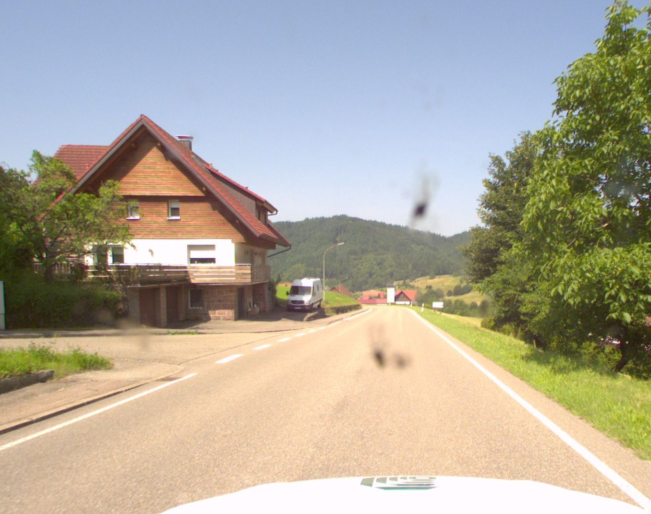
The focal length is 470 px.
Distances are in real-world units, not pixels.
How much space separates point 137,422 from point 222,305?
77.6ft

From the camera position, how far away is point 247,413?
641 centimetres

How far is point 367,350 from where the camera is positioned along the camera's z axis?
1383 centimetres

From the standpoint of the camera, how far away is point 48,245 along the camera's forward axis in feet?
63.6

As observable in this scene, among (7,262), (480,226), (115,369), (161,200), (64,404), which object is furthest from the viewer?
(161,200)

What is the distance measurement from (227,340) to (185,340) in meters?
1.64

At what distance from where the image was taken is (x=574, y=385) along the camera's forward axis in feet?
23.1

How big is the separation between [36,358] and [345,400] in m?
6.07

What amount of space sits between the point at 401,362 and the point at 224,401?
483cm

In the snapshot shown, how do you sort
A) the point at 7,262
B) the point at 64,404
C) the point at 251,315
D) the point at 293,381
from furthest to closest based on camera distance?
the point at 251,315
the point at 7,262
the point at 293,381
the point at 64,404

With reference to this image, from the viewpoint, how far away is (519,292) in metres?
18.8

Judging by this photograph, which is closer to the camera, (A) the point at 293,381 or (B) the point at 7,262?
(A) the point at 293,381

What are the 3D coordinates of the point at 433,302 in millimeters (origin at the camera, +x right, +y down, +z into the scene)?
(14893, 6084, 61743)

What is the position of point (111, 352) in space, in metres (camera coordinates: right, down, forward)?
(-5.22, 2.39, 12.36)

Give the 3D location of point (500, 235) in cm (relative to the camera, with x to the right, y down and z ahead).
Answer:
(869, -104, 2214)

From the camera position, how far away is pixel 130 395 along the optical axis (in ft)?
27.0

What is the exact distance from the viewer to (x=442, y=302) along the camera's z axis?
6168 centimetres

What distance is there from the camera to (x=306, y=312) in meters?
37.5

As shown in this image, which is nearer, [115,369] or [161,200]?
[115,369]

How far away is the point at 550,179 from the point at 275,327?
63.4 ft

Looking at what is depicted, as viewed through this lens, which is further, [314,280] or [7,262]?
[314,280]

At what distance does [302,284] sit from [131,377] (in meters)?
29.0

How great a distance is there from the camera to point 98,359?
10.4 meters
